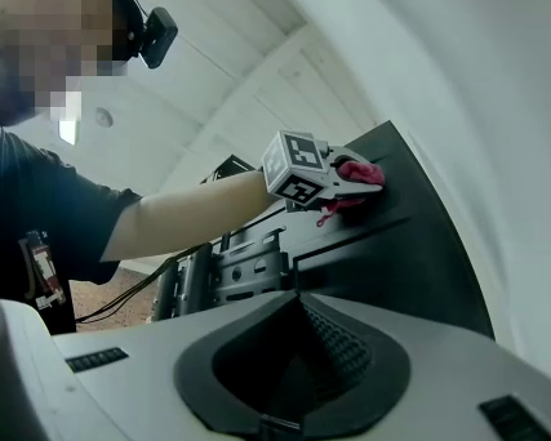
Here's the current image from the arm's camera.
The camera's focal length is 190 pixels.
[request] Estimate the camera's range to pixel (345, 295).
[reply] About 283 mm.
[request] Distance from camera: which is greater, the screen at (407, 244) or pixel (445, 297)?
[reply] The screen at (407, 244).
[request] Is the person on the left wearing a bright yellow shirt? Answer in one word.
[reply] No
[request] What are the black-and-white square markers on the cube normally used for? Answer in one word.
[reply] Tracking
[request] Distance of pixel (391, 210) from the lens?
[reply] About 273 mm.
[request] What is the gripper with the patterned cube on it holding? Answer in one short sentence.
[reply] It is holding a crumpled pinkish-red cloth against a dark panel.
